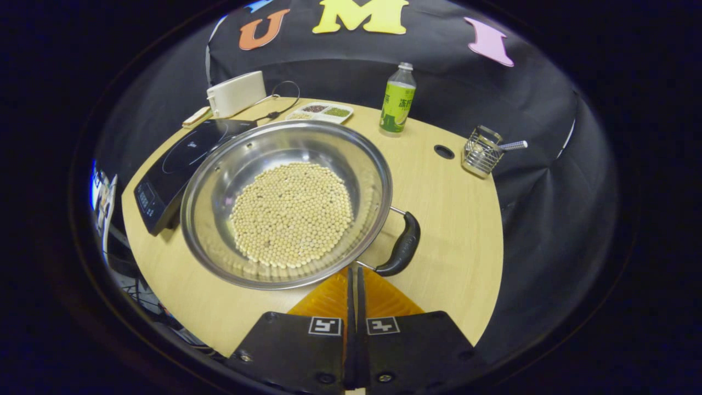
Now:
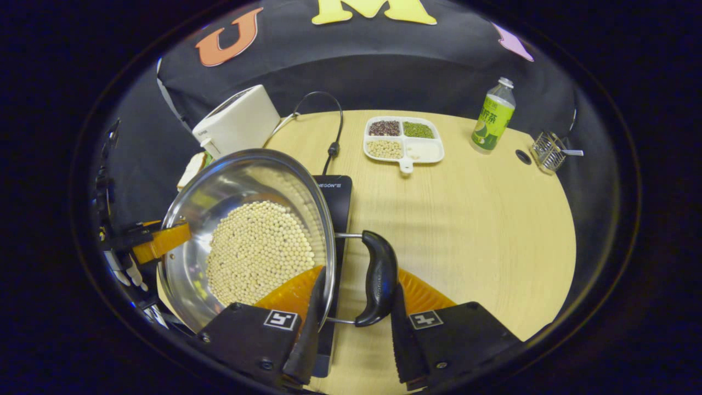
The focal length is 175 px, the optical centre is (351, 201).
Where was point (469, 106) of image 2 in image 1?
hidden
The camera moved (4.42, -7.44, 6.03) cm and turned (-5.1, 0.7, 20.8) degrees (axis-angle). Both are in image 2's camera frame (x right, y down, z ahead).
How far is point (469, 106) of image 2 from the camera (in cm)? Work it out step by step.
Same point in image 1: hidden, so can't triangulate
Estimated depth: about 40.0 cm
